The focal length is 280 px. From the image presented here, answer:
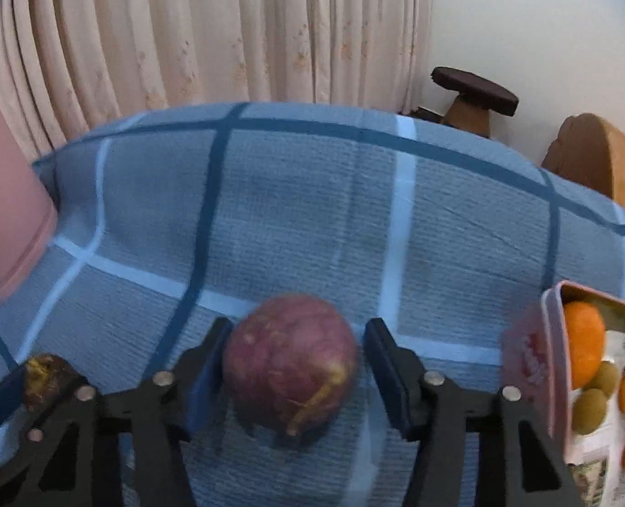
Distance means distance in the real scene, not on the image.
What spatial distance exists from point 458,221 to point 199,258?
5.60 inches

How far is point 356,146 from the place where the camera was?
0.458 ft

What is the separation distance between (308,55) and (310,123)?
3.587 feet

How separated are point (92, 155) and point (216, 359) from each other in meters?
0.194

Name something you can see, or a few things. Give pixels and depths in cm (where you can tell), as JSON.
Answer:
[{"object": "purple round fruit", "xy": [290, 361], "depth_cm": 7.6}, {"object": "pink tin box", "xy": [534, 361]}]

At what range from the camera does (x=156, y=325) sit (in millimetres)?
129

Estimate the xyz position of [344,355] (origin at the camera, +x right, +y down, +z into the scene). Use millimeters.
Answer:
(10, 32, 82)

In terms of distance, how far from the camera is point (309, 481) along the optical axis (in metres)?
0.085

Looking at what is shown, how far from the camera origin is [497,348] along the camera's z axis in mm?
123

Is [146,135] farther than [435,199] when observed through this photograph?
Yes

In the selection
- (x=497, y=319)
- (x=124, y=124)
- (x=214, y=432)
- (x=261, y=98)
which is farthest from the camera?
(x=261, y=98)

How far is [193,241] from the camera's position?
150 millimetres

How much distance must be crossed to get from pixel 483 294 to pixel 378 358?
0.260 feet

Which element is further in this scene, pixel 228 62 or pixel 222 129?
pixel 228 62

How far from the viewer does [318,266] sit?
0.461 feet

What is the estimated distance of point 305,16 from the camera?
0.808 metres

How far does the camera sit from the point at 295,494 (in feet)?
0.266

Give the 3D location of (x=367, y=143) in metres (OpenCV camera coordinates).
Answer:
(0.030, -0.059, 0.139)
